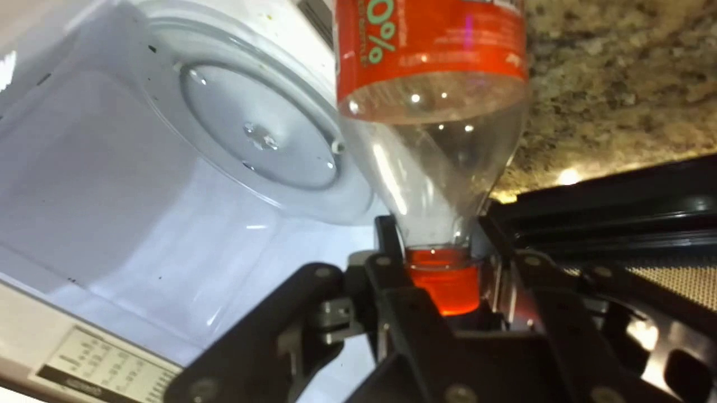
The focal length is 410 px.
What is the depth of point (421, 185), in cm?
14.1
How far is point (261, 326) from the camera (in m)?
0.096
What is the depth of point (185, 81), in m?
0.369
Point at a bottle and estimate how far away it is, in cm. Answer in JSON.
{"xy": [432, 76], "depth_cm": 12.2}
